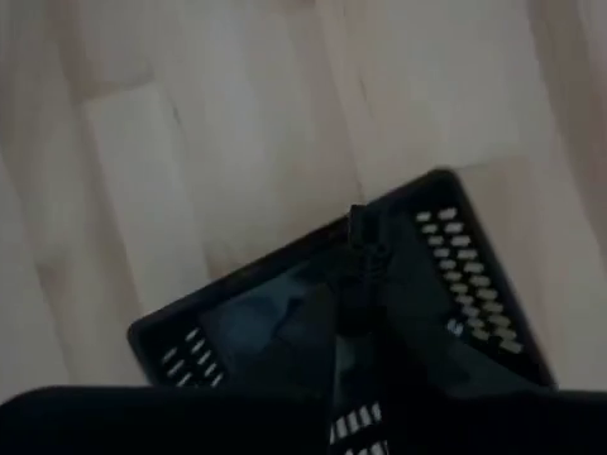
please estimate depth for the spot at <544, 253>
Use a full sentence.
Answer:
From the lens, the spot at <544, 253> is about 22.1 centimeters away.
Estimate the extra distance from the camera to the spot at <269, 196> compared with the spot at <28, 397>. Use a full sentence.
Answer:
From the camera, the spot at <269, 196> is more distant than the spot at <28, 397> by 18.3 centimeters.
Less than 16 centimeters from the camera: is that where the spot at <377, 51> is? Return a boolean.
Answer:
false
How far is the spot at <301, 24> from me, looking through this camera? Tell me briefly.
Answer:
The spot at <301, 24> sits 21.5 centimeters from the camera.
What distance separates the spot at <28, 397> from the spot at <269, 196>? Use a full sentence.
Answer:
The straight-line distance between the spot at <28, 397> and the spot at <269, 196> is 18.6 centimeters.
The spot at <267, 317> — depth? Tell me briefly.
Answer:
The spot at <267, 317> is at a depth of 21.5 centimeters.
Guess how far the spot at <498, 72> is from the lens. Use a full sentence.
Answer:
The distance between the lens and the spot at <498, 72> is 21.7 centimeters.
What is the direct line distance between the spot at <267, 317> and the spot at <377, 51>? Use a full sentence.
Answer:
The distance of the spot at <267, 317> from the spot at <377, 51> is about 15.2 centimeters.
